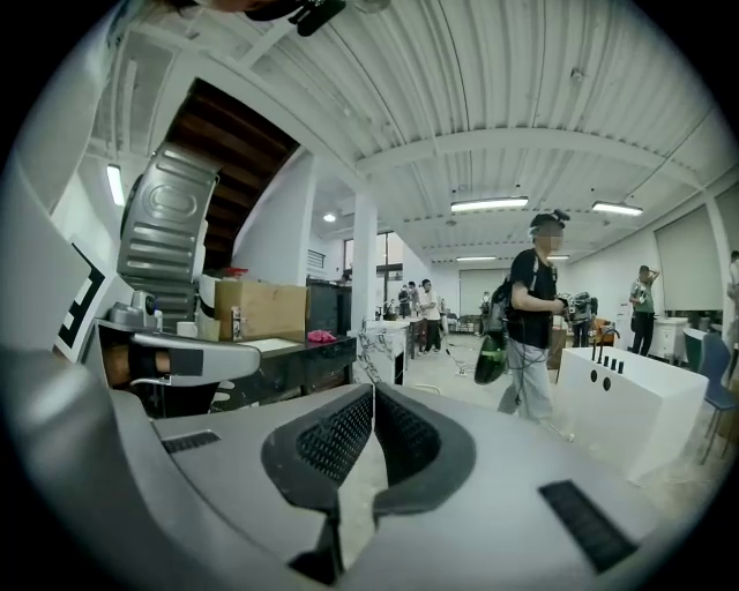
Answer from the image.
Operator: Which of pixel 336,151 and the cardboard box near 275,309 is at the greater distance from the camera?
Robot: pixel 336,151
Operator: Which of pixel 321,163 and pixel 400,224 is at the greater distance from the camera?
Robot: pixel 400,224
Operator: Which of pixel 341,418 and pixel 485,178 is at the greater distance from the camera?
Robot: pixel 485,178
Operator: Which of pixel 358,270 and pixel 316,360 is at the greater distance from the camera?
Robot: pixel 358,270
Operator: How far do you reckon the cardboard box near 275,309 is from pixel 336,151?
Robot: about 1.76 meters
